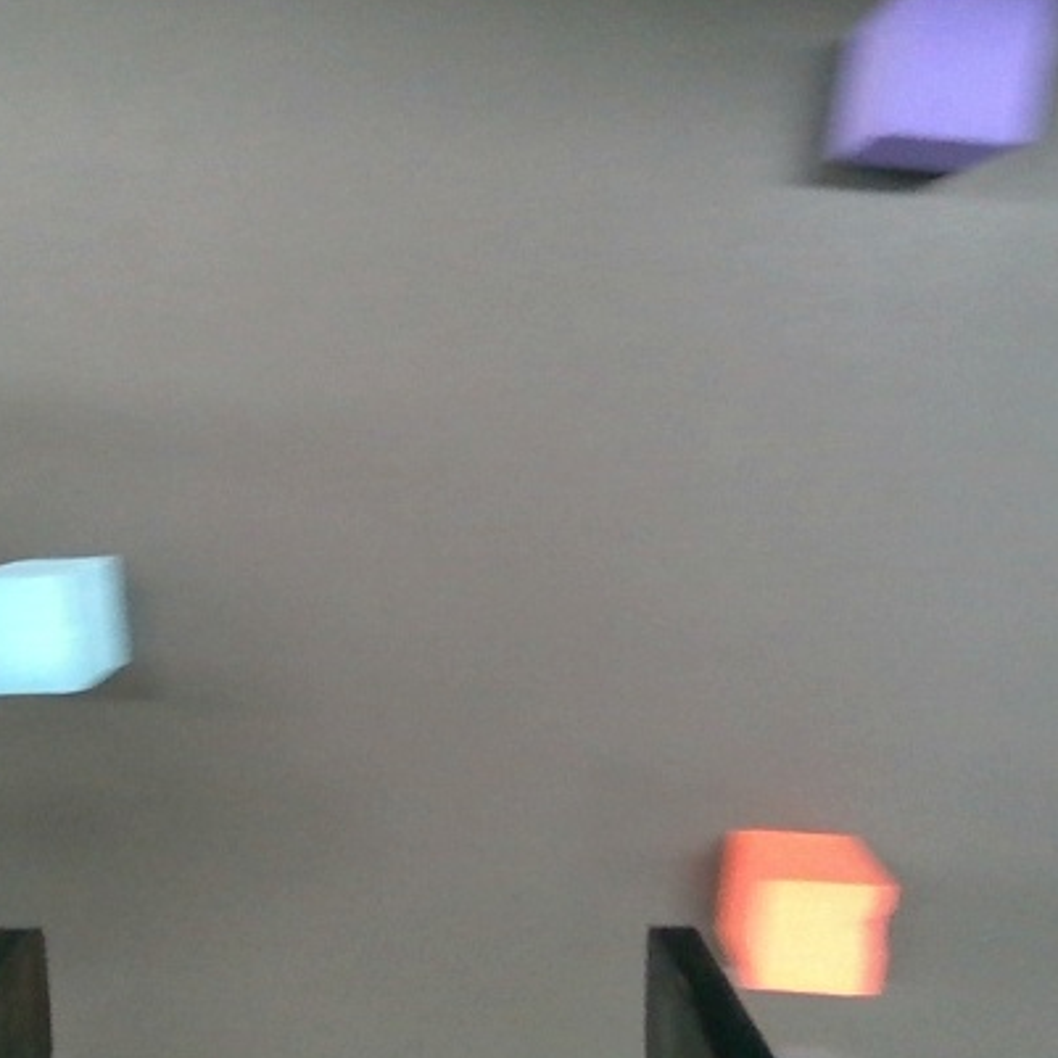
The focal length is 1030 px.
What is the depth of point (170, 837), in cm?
59.9
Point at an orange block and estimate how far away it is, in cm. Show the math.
Position in the image: (806, 901)
Endpoints: (801, 989), (813, 834)
Apparent span = √((813 − 801)² + (989 − 834)²) = 155 px
True span ≈ 8.2 cm
Distance from the camera = focal length × true span / apparent span = 1030 × 8.2 / 155 = 54.5 cm
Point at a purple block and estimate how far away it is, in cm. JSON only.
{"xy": [948, 69], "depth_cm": 44.1}
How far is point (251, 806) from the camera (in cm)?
59.1
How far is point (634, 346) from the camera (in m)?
0.526
